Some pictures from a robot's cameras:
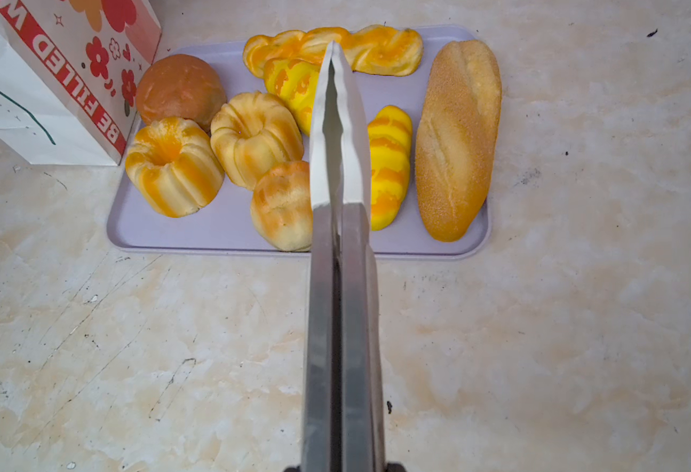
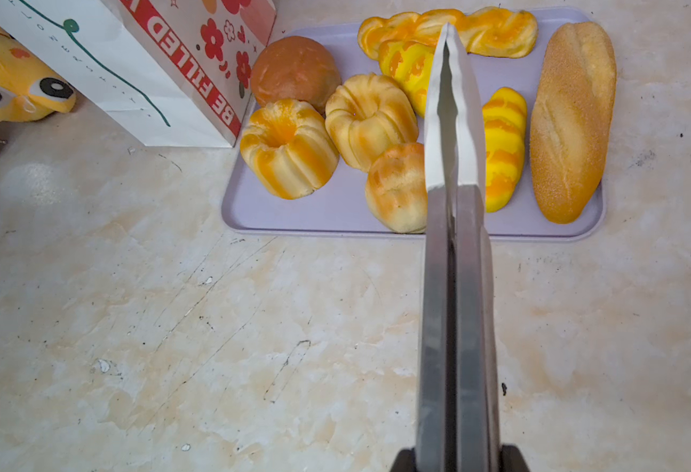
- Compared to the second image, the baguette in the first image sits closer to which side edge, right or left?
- left
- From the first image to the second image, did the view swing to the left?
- yes
